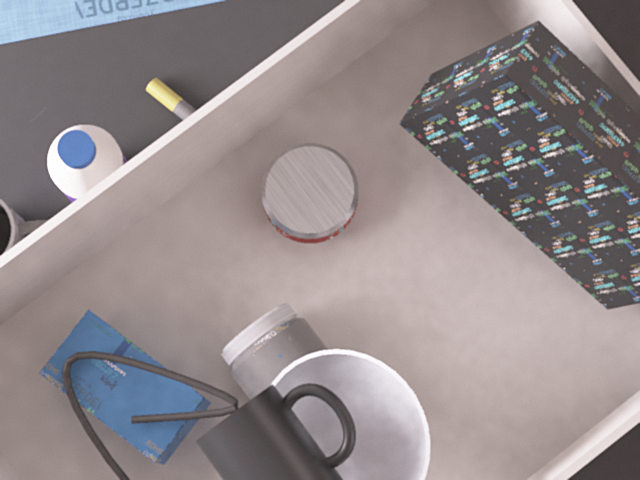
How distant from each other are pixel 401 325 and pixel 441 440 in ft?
0.347

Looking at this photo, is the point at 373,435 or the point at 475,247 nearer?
the point at 373,435

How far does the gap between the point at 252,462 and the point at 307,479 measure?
43 mm

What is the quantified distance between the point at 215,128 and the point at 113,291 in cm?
19.0

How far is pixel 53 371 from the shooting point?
126.8cm

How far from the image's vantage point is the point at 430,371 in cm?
133.9

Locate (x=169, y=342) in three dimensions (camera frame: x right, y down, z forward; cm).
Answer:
(-13.2, 9.0, 134.5)

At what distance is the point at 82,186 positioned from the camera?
1254mm

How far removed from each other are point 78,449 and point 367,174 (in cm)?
35.0

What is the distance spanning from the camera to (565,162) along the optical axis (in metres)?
1.180

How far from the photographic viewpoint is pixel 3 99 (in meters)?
1.385

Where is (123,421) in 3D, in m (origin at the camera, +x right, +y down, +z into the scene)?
(-0.162, 0.149, 1.261)

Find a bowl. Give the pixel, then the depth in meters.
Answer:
(372, 410), 1.234 meters

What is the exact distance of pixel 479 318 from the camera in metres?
1.347

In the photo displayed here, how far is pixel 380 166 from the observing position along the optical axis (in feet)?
4.495

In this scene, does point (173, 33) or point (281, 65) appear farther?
point (173, 33)

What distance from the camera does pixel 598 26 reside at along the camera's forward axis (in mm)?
1393
